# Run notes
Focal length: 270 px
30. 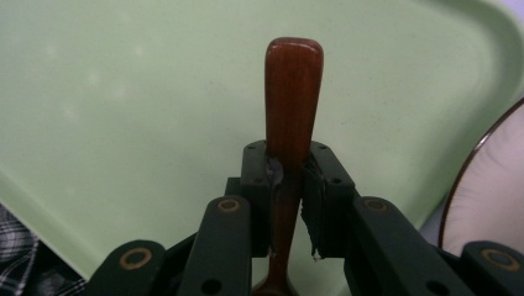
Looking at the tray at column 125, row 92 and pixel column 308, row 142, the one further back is the tray at column 125, row 92.
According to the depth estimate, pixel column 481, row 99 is 14 cm from the camera.
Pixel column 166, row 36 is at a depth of 18 cm.
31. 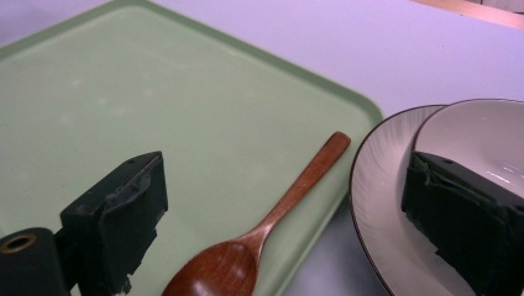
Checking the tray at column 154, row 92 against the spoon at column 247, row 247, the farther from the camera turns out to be the tray.
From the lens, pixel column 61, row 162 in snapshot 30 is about 21 cm away.
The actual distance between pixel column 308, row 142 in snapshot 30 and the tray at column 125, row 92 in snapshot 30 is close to 15 cm.
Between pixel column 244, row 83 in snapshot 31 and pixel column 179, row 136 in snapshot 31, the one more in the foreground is pixel column 179, row 136 in snapshot 31.
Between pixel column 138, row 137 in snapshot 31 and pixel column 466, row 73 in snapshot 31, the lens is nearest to pixel column 138, row 137 in snapshot 31.
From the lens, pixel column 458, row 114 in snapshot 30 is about 14 cm away.
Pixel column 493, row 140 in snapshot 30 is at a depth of 12 cm.
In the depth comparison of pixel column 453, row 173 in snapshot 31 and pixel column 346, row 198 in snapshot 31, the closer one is pixel column 453, row 173 in snapshot 31.
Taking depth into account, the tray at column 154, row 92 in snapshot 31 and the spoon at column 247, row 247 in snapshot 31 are 18 cm apart.
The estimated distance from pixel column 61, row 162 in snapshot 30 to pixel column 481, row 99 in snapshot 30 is 28 cm.
